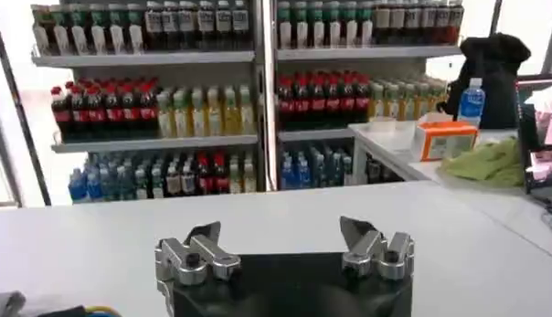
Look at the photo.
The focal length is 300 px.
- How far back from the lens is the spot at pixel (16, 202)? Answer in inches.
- It's 76.9 inches away.
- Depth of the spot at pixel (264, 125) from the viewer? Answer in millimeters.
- I'd estimate 1288 millimeters.
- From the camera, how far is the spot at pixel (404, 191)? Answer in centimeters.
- It's about 65.9 centimeters away.
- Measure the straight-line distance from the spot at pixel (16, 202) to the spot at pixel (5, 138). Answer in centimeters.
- I'd say 42.5 centimeters.
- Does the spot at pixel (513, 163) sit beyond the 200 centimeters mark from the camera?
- No
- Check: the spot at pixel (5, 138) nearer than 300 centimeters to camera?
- Yes
